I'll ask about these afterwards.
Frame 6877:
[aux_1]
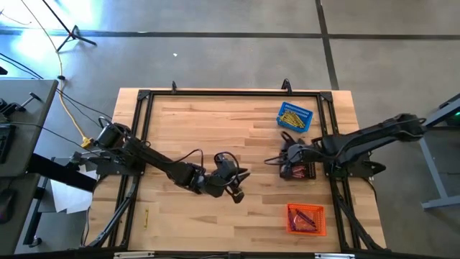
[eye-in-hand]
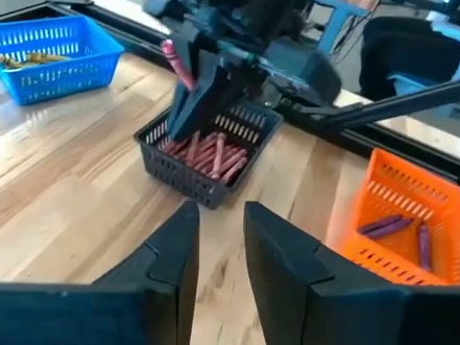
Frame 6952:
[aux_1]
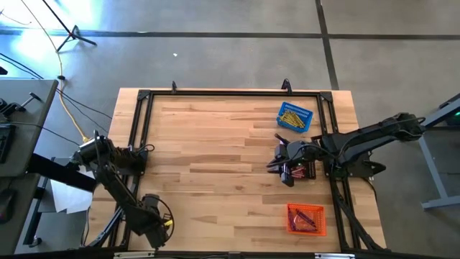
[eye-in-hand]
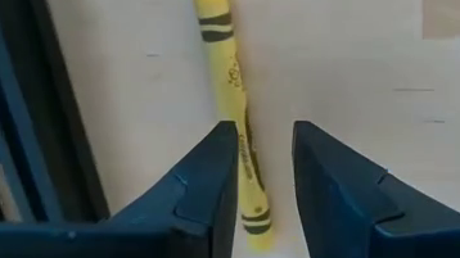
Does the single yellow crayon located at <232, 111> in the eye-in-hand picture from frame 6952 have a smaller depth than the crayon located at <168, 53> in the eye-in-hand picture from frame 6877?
Yes.
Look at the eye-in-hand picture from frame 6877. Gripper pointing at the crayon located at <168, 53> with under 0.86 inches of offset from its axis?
No.
